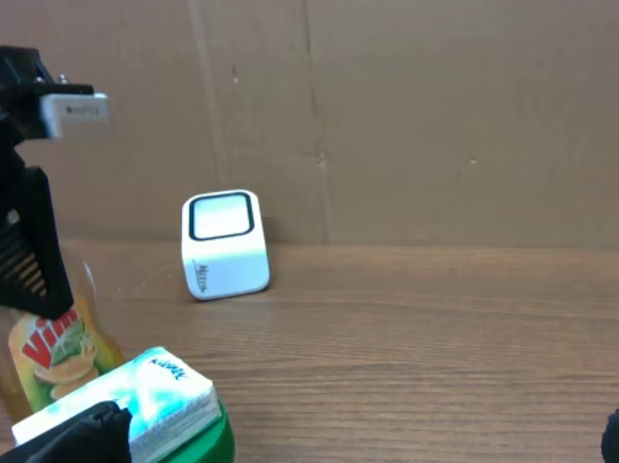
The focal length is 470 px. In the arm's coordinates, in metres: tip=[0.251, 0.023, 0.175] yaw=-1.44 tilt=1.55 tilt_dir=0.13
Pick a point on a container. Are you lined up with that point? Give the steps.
Container: at (44, 357)
Spot straight below the gripper: below the picture
Offset right in the picture: about -0.183 m
Offset up in the picture: about 0.131 m
Picture right, in the arm's axes = (cos(yaw), sin(yaw)) = (cos(-1.44), sin(-1.44)) = (0.130, -0.991)
Picture up, in the arm's axes = (-sin(yaw), cos(yaw)) = (0.991, 0.130)
Move = offset right * picture right + offset up * picture up = -0.183 * (0.130, -0.991) + 0.131 * (0.991, 0.130) = (0.106, 0.198) m
Goal = tip + move = (0.251, 0.023) + (0.106, 0.198) = (0.357, 0.221) m
Distance to move = sqrt(0.106^2 + 0.198^2) = 0.225 m
Lined up (within 0.02 m)? 0.225 >= 0.02, so no
